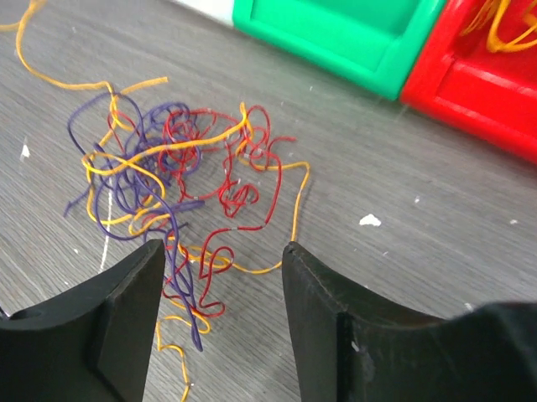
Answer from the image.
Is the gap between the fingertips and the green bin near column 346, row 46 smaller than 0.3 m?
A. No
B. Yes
B
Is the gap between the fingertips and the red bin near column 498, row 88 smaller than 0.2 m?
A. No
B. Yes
B
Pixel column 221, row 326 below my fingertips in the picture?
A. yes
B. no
A
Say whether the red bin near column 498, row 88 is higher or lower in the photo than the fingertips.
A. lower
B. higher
B
